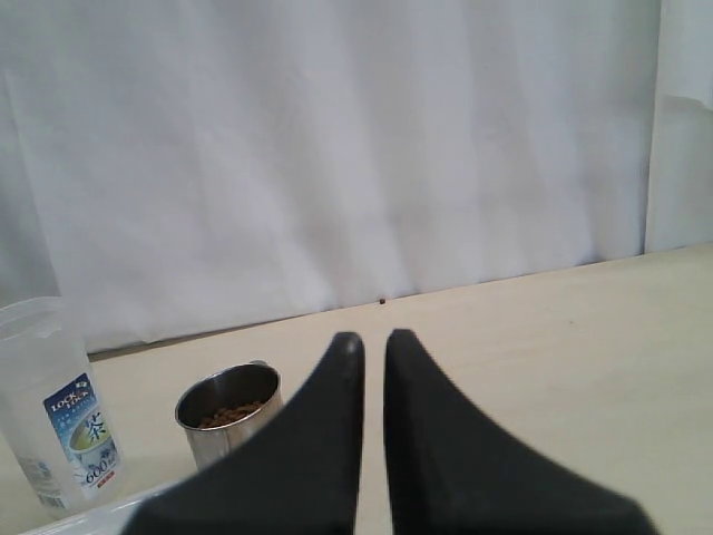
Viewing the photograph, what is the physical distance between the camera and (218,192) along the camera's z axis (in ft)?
2.184

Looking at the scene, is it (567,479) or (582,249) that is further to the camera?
(582,249)

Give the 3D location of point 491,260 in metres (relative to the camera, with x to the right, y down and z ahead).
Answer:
(0.176, 0.018, 0.711)

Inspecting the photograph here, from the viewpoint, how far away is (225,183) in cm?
66.2

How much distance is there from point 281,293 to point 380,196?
0.183m

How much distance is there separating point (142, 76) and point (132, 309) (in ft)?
0.973

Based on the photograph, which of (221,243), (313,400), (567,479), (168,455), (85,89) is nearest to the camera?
(567,479)

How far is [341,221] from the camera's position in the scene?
684mm

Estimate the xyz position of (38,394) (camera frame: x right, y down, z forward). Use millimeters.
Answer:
(-233, 108, 407)

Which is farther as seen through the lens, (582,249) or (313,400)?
(582,249)

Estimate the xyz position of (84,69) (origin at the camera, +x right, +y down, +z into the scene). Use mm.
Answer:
(-298, -194, 608)

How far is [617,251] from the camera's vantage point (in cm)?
71.1

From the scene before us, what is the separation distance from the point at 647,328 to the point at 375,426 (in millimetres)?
288

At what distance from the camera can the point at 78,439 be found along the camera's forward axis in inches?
17.04

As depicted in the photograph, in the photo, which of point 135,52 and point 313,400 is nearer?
point 313,400

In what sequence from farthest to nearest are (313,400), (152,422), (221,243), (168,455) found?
(221,243), (152,422), (168,455), (313,400)

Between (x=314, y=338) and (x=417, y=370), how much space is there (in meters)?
0.579

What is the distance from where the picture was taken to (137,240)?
27.01 inches

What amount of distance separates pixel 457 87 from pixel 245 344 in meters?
0.399

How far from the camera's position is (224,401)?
1.538ft

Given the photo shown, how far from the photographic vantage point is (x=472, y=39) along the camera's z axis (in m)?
0.608

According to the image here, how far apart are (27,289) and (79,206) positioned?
0.457 ft

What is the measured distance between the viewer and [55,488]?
1.427 ft
